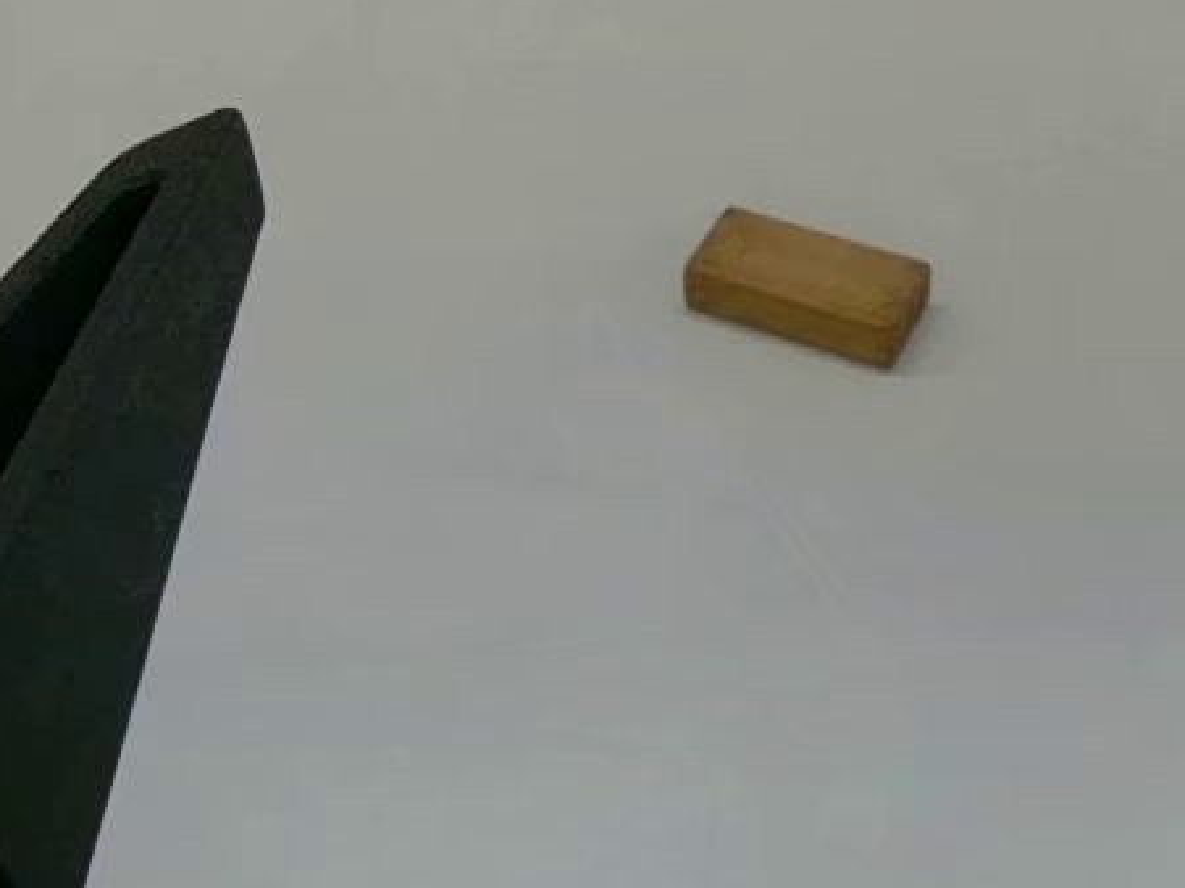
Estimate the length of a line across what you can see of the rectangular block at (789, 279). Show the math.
True size ~ 6.2 cm
Edge pixels: (696, 250), (921, 322)
Size in the image = sqrt((921 - 696)**2 + (322 - 250)**2) = 236 px
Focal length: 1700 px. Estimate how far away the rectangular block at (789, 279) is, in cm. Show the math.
Distance = focal length * true size / size in the image = 1700 * 6.2 / 236 = 44.7 cm
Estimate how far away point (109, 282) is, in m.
0.104
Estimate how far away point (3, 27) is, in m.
0.564
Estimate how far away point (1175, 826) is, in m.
0.334
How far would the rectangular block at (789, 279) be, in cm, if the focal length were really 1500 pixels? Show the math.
Distance = focal length * true size / size in the image = 1500 * 6.2 / 236 = 39.4 cm
